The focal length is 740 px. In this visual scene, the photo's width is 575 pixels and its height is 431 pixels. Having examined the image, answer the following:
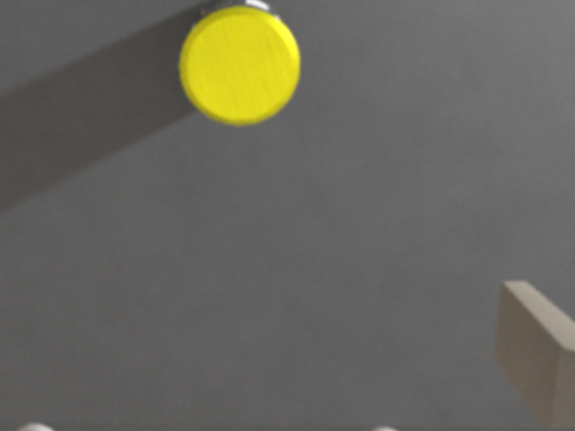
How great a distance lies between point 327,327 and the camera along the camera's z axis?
0.60m

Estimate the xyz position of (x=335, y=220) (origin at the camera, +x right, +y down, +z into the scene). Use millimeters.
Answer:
(35, 3, 568)

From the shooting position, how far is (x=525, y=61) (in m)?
0.54

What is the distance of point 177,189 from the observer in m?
0.55

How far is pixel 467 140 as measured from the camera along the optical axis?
55.4 centimetres

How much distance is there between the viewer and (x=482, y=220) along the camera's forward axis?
1.896 ft

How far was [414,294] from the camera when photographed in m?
0.60

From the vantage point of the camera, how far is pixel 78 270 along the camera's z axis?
22.27 inches

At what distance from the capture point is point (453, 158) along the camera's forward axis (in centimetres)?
55.8
